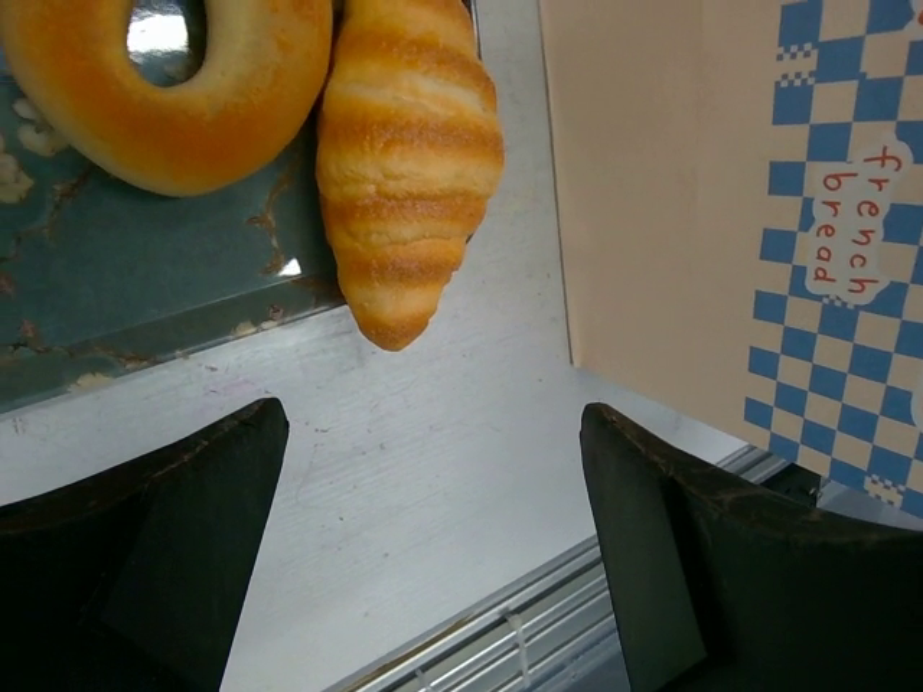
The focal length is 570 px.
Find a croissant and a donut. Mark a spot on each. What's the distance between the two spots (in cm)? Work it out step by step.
Croissant: at (408, 123), depth ≈ 17.5 cm
Donut: at (196, 136), depth ≈ 16.1 cm
Offset in the image plane ≈ 6.0 cm
Depth offset = 17.5 - 16.1 = 1.4 cm
Distance = √(offset in the image plane² + depth offset²) = √(6.0² + 1.4²) = 6.2 cm
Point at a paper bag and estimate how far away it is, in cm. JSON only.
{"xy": [739, 137], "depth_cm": 19.7}
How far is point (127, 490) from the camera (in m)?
0.087
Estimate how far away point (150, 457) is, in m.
0.103
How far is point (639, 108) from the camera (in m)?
0.225
